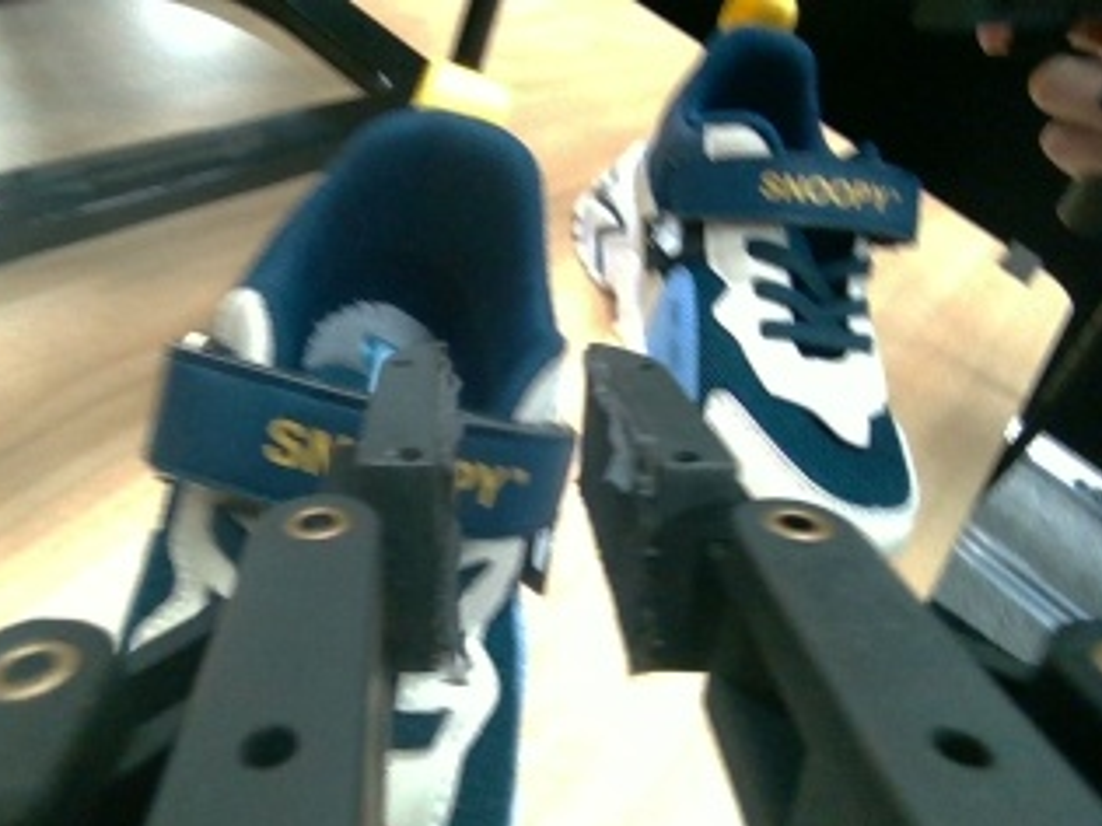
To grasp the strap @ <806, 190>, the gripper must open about 2.1 centimeters.
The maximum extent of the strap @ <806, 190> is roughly 8.2 centimeters.
